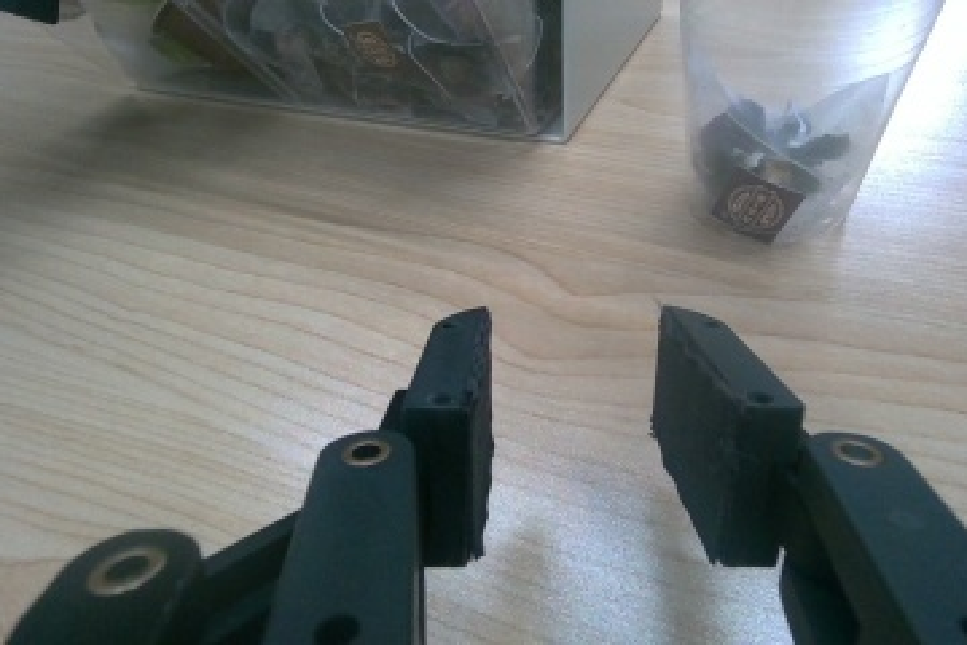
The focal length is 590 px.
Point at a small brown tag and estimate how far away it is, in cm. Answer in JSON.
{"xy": [753, 208], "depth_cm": 16.6}
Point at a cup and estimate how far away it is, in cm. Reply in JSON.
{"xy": [796, 63], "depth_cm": 13.4}
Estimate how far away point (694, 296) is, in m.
0.162
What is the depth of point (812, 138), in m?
0.148
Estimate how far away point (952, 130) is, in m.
0.196
